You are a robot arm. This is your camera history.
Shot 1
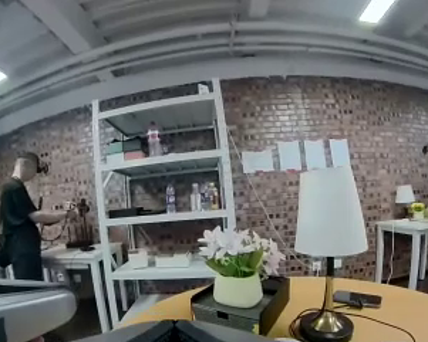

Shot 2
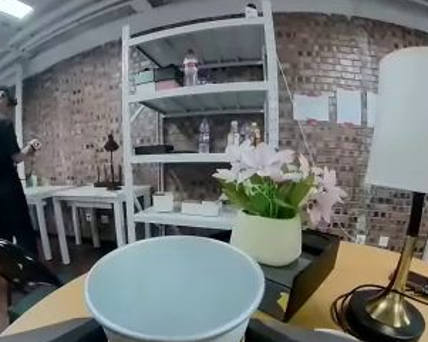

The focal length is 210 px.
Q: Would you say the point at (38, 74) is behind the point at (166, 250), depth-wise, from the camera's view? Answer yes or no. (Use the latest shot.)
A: Yes.
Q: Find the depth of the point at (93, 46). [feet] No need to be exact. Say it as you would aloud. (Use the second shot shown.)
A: Seven feet.
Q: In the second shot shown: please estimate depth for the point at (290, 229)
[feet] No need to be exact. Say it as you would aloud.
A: One foot.
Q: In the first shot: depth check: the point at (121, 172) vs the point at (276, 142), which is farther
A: The point at (276, 142).
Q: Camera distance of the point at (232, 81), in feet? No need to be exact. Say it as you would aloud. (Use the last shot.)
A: Six feet.
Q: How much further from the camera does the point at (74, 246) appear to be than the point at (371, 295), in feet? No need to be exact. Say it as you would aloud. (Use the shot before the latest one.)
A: Four feet.
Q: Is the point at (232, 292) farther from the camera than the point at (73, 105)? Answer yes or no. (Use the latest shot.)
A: No.
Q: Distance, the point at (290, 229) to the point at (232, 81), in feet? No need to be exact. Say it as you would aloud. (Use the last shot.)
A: Six feet.
